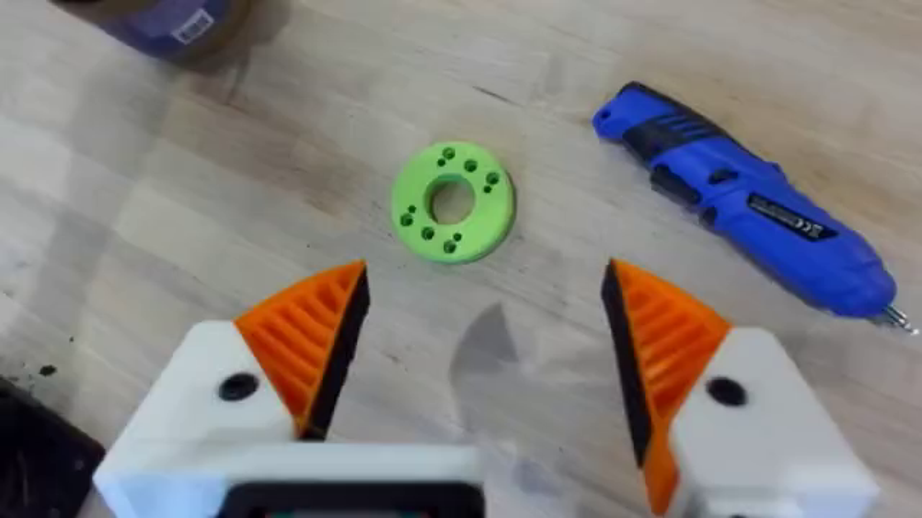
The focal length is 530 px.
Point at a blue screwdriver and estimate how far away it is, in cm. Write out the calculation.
Position in the image: (742, 194)
Edge pixels: (736, 247), (788, 181)
Span in the image = √((788 − 736)² + (247 − 181)²) = 84 px
Real span ≈ 4.8 cm
Distance = focal length × real span / span in the image = 530 × 4.8 / 84 = 30.3 cm
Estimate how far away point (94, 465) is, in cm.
41.1
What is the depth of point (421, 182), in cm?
38.3
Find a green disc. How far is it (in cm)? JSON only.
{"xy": [453, 202], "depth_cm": 39.4}
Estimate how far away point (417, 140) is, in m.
0.411
